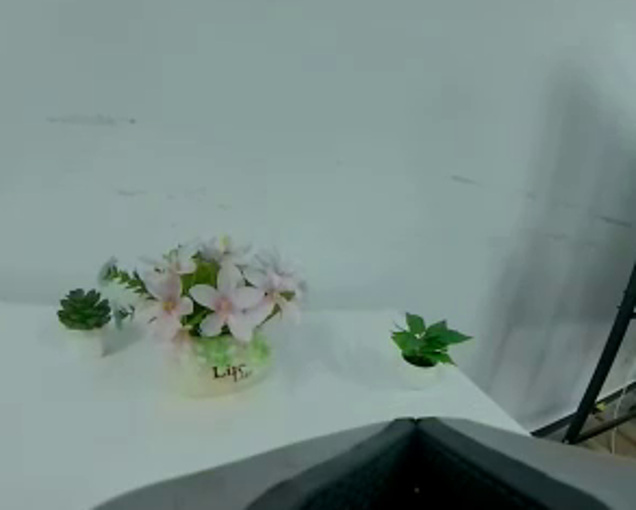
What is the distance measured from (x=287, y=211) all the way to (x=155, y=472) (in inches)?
18.47

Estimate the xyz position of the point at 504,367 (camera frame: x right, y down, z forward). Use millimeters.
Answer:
(614, 392, 948)

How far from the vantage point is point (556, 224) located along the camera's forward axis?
831 mm

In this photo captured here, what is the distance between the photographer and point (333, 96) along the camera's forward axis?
597mm

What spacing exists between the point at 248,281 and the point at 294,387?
177 millimetres

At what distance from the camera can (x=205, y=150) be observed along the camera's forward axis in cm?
57.6

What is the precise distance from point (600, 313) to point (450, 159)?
3.552ft

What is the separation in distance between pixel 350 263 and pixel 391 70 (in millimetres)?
411

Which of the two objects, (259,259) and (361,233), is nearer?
(259,259)

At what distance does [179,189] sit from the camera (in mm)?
583

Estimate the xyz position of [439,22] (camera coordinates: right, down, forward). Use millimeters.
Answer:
(236, -513, 593)

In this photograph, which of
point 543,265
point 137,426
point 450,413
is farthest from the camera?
point 543,265

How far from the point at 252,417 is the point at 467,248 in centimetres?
64.0

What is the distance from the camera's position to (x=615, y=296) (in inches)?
41.65

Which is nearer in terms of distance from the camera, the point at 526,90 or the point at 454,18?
the point at 454,18

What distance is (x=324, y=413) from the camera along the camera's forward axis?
0.377m

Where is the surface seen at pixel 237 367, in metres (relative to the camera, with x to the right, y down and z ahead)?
(-0.099, 0.134, 0.391)

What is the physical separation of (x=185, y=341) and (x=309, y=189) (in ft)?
1.269

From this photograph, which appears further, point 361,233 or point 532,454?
point 361,233

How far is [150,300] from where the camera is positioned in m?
0.345

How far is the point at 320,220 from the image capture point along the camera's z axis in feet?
2.151

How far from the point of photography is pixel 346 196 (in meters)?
0.656

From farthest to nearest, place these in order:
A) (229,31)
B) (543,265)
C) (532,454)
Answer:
(543,265) → (229,31) → (532,454)
